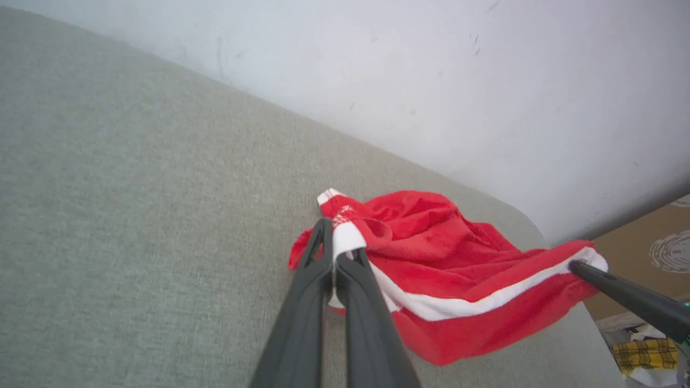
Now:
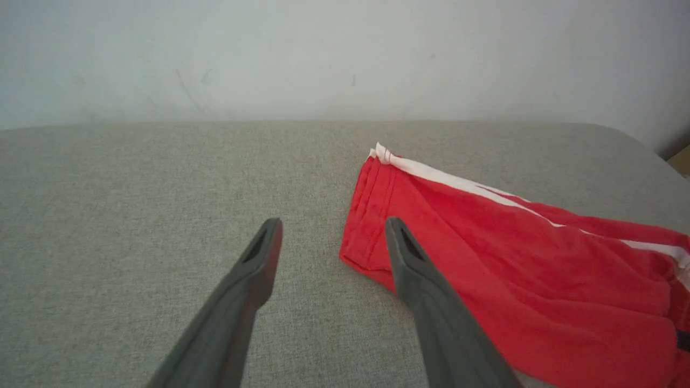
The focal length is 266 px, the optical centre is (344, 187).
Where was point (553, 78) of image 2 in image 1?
[492, 160]
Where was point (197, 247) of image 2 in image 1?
[218, 165]
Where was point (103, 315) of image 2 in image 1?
[141, 180]
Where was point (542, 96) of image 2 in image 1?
[481, 170]
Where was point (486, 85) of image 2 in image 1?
[445, 146]
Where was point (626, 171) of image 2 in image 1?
[520, 238]
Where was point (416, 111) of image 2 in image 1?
[389, 146]
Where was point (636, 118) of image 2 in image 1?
[544, 213]
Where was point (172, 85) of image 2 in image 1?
[210, 48]
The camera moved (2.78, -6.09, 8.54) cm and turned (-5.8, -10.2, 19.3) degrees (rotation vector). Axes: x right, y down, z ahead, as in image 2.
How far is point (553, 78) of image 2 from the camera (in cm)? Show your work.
Match in image 1: (492, 160)
Lens distortion: too large to triangulate
Depth ~ 50.5 cm
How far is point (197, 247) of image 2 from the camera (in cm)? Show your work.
Match in image 1: (218, 165)
Lens distortion: small
Without the rotation = (218, 165) rotated by (5.8, 10.2, -19.3) degrees = (266, 173)
Shift in y = 173 - 247 = -74 px
Pixels from centre = 173 - 187 = -14 px
Depth = (focal length * move down - pixels from centre * move ahead) / shift = (266 * (-6.09) - (-14) * 8.54) / (-74) = (-1619.94 - (-119.56)) / (-74) = -1500.38 / (-74) = 20.3 cm
